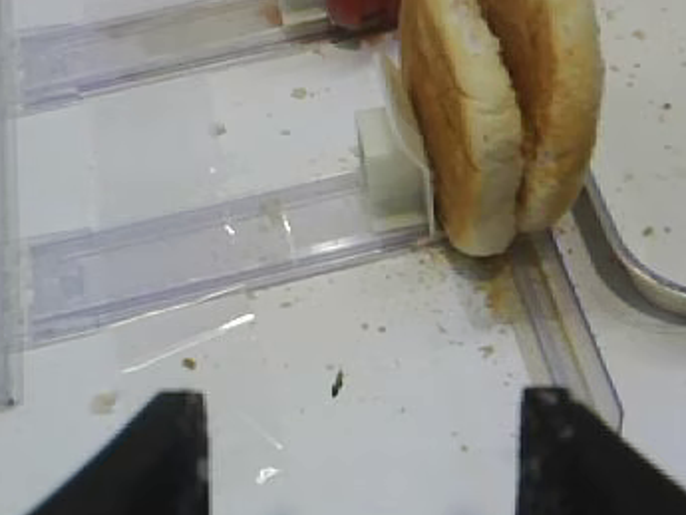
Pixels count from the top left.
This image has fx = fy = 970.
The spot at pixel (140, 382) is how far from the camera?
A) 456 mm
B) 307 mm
B
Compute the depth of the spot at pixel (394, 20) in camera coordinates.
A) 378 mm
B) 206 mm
A
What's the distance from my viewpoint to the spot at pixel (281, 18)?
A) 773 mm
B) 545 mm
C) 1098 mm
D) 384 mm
D
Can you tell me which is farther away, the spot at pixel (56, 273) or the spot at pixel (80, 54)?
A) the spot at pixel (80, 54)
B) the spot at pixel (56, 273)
A
